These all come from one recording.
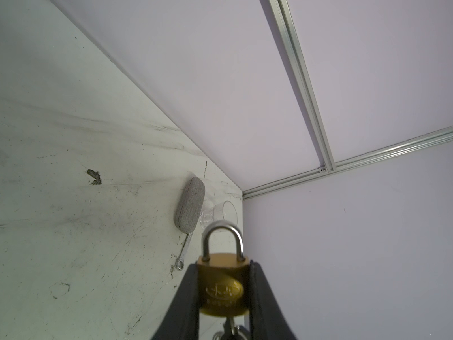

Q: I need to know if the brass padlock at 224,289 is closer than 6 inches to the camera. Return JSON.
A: {"value": true}
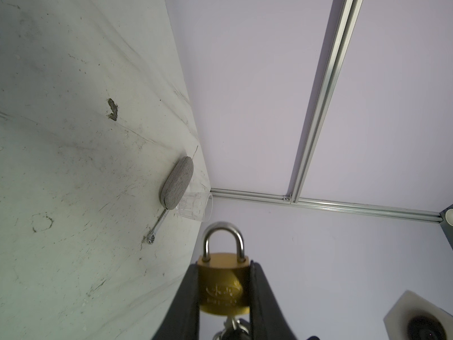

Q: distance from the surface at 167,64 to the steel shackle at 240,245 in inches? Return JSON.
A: {"value_in": 18.3}
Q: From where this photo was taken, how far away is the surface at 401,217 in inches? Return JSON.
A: {"value_in": 31.3}
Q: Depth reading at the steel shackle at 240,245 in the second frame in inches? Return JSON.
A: {"value_in": 3.7}
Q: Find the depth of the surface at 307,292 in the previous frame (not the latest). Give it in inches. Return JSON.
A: {"value_in": 25.3}
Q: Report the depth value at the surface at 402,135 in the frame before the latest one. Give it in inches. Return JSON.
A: {"value_in": 25.2}
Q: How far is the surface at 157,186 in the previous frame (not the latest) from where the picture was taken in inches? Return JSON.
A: {"value_in": 18.8}
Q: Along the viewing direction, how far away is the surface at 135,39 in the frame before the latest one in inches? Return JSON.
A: {"value_in": 17.7}
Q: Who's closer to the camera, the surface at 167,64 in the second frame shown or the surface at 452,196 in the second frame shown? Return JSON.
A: {"value": "surface at 167,64 in the second frame shown"}
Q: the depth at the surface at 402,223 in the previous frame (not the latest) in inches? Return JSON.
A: {"value_in": 23.2}
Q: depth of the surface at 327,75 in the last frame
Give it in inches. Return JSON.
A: {"value_in": 18.3}
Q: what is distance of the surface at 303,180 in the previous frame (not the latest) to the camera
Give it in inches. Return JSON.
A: {"value_in": 32.0}
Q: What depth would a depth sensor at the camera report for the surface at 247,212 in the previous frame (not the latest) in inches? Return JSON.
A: {"value_in": 35.7}
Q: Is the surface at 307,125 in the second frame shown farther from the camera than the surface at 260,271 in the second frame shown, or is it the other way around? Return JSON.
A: {"value": "surface at 307,125 in the second frame shown"}
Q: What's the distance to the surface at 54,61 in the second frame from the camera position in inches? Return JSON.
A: {"value_in": 8.4}
